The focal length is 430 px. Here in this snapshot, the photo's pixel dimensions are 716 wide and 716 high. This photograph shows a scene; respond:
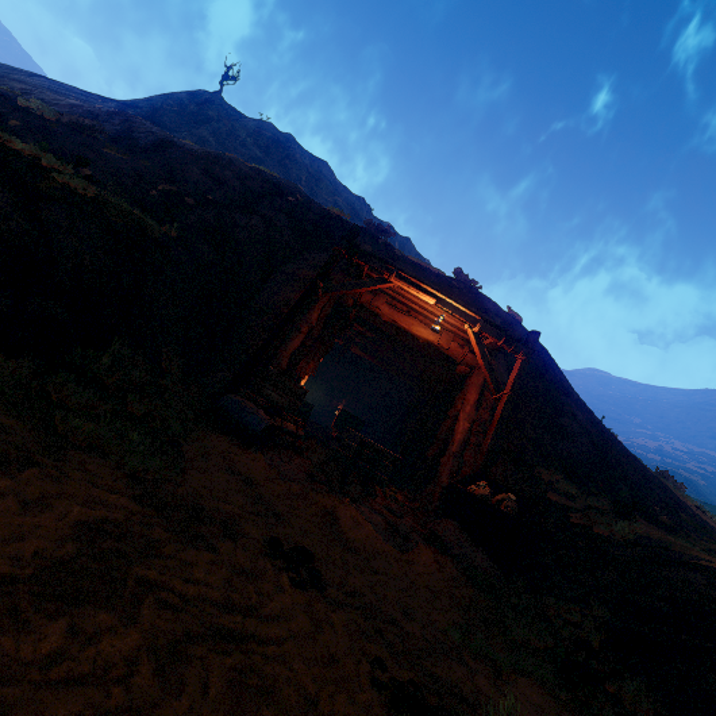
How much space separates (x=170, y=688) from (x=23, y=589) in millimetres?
789

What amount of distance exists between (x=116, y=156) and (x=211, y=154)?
13.3 feet

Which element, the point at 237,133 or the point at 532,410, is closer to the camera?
the point at 532,410

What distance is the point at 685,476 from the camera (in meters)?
69.9

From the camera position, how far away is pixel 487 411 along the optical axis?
37.0 ft

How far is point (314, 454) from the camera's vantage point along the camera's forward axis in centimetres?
769

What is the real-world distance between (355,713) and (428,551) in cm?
497

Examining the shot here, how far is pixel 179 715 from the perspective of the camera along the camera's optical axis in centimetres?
171

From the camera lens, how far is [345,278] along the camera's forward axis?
11787 millimetres

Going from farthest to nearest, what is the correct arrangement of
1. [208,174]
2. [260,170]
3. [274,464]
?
[260,170], [208,174], [274,464]

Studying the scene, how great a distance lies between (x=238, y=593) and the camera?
291 centimetres

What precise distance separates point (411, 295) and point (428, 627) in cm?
792

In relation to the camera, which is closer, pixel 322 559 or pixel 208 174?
pixel 322 559

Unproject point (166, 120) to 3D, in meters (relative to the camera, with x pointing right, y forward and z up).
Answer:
(-15.18, 35.09, 18.88)

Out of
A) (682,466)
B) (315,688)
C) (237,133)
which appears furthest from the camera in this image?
(682,466)

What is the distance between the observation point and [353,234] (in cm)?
967

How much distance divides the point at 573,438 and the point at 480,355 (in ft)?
15.7

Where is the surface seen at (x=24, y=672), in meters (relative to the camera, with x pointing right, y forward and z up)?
(-1.21, 1.58, -1.15)

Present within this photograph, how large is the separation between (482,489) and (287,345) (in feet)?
17.8

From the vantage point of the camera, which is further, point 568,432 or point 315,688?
point 568,432

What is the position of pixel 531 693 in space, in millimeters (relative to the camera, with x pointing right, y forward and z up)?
(1643, 3995, -3168)

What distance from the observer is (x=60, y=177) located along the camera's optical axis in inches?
280

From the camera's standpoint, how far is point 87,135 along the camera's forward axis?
12.8 m
